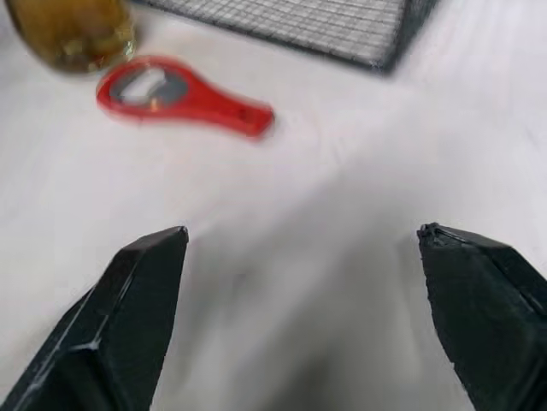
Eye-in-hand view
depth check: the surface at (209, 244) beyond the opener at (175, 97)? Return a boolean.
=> False
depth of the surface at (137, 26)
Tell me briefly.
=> Close to 199 millimeters.
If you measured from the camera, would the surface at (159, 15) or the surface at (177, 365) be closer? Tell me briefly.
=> The closer one is the surface at (177, 365).
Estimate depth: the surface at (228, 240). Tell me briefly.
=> About 116 millimeters from the camera.
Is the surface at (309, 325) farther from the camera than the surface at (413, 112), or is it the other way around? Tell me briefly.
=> The surface at (413, 112) is further.
